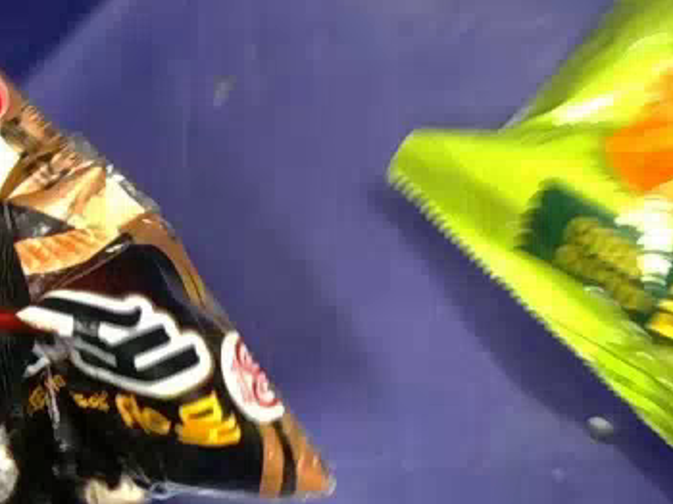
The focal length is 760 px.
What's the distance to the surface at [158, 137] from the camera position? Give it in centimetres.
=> 26.7
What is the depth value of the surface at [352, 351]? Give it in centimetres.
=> 25.4
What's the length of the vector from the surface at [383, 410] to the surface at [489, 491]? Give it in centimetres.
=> 4.3
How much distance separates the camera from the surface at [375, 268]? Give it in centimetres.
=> 25.8
